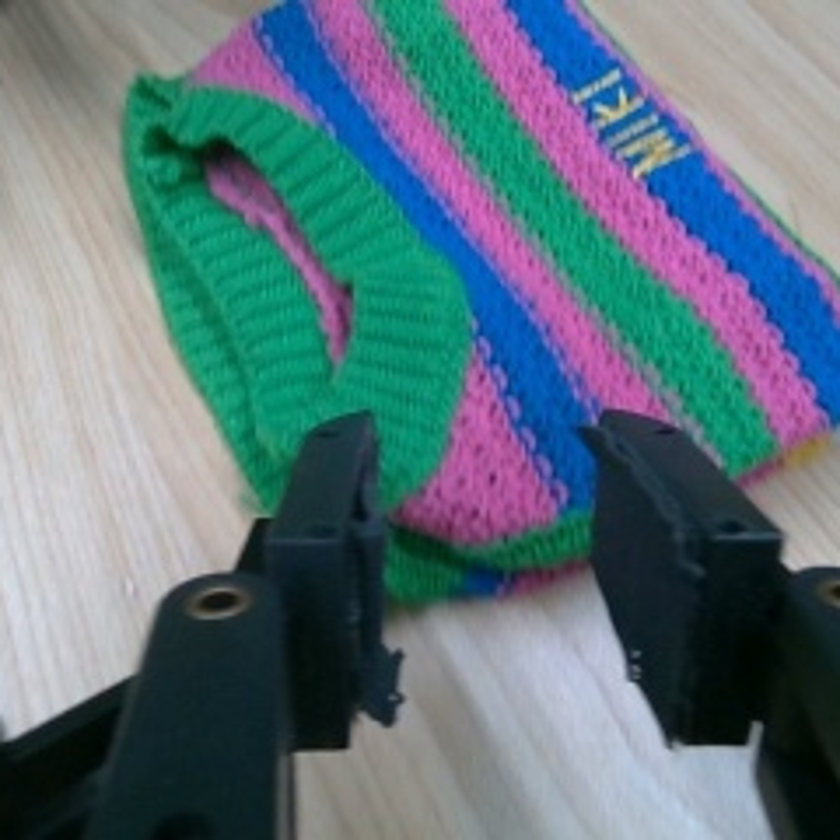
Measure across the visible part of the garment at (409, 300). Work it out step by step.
Real span: about 12.0 cm
Endpoints: (212, 406), (703, 143)
Span in pixels = sqrt((703 - 212)^2 + (406 - 143)^2) = 557 px
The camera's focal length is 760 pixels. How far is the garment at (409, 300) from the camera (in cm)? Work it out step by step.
Distance = focal length * real span / span in pixels = 760 * 12.0 / 557 = 16.4 cm
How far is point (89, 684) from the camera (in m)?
0.132
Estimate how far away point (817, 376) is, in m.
0.149
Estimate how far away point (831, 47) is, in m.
0.253
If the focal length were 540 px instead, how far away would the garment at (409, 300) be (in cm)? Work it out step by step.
Distance = focal length * real span / span in pixels = 540 * 12.0 / 557 = 11.6 cm
